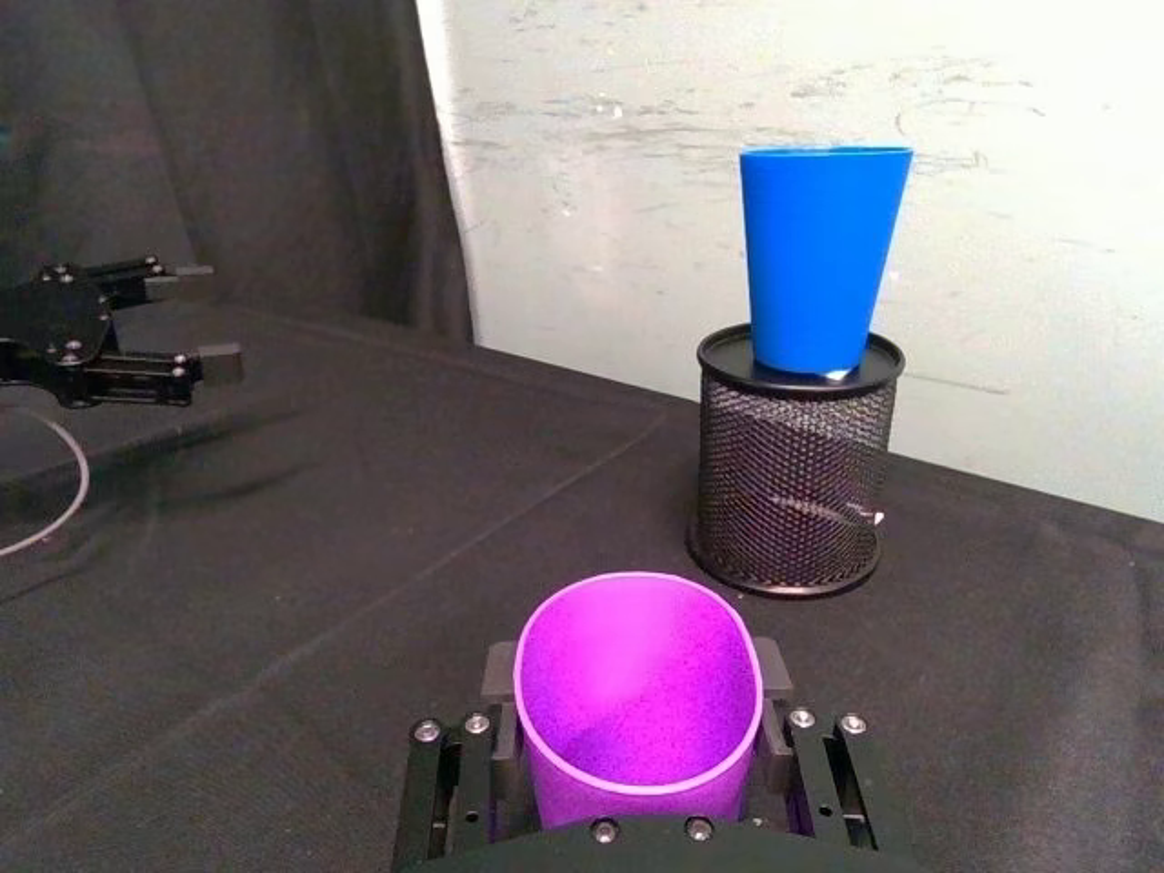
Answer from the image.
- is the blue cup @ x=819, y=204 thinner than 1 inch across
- no
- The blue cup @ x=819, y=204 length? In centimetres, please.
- 8.4 centimetres or so.
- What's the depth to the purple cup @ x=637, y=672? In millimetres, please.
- 172 millimetres, roughly.
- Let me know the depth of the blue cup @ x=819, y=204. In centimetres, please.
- 25.1 centimetres from the camera.
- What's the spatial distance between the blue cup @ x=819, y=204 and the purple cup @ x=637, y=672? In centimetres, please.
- Best guess: 17.4 centimetres.
